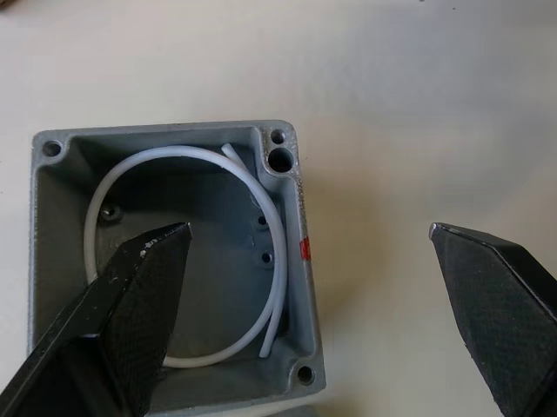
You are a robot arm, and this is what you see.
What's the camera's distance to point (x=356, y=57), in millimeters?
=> 163
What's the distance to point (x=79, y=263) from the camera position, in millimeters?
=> 100
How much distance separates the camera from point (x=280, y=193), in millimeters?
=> 114
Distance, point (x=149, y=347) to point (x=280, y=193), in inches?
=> 2.5
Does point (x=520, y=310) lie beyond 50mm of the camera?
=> Yes
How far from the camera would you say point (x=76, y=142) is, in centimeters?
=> 9.5
